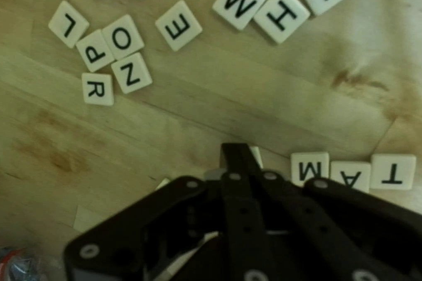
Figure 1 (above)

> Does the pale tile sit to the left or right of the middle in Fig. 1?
Left.
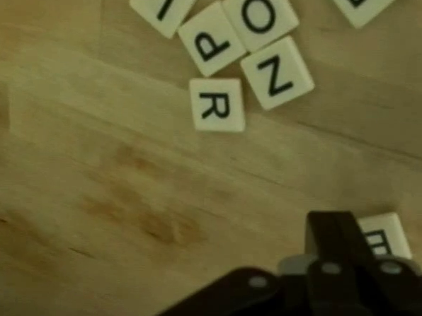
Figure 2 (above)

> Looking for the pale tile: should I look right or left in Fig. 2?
Right.
